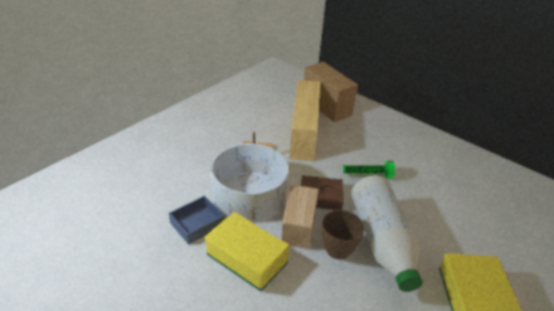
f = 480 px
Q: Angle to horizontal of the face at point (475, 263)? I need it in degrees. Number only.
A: 0
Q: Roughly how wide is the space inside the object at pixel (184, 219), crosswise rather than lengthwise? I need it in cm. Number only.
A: 5.0
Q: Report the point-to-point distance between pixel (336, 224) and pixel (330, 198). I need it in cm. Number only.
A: 6.4
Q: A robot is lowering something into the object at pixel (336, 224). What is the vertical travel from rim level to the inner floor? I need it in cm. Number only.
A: 4.6
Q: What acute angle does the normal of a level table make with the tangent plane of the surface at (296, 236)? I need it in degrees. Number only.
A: 0
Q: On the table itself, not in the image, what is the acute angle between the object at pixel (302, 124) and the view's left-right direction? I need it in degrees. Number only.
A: 84
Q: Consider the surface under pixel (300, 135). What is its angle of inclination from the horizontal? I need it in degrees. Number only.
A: 89
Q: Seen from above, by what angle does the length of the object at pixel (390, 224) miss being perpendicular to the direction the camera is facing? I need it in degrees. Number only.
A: 82
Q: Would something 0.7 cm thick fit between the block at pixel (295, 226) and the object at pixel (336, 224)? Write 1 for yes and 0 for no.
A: 1
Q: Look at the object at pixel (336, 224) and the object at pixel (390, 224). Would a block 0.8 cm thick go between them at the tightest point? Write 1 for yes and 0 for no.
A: 1
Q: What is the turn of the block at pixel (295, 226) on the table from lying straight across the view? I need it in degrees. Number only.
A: 81
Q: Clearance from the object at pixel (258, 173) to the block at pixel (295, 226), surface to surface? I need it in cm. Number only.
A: 0.7
